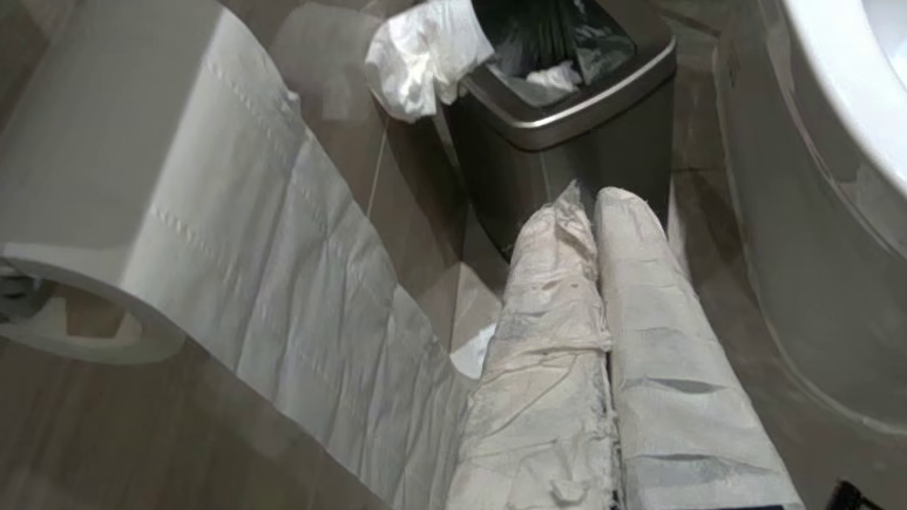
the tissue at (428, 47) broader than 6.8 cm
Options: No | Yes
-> Yes
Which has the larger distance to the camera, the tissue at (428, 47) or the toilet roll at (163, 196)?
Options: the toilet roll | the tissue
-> the tissue
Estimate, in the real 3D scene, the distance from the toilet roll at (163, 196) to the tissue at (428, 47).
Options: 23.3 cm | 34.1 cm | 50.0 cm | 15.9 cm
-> 50.0 cm
